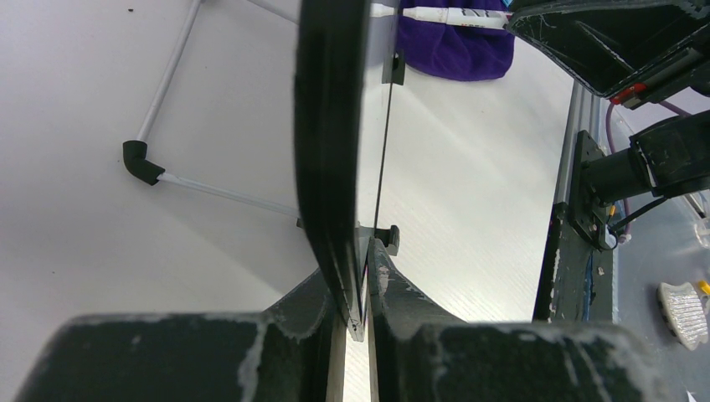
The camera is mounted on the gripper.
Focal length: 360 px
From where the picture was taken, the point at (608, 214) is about 0.497 m away.
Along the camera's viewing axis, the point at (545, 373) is 0.031 m out.
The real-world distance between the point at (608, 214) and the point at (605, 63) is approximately 0.351 m.
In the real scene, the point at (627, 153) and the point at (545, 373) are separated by 0.536 m, point to point.
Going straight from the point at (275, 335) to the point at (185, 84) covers 0.228 m.
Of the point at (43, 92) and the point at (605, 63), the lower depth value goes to the point at (43, 92).
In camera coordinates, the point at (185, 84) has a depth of 0.221 m.
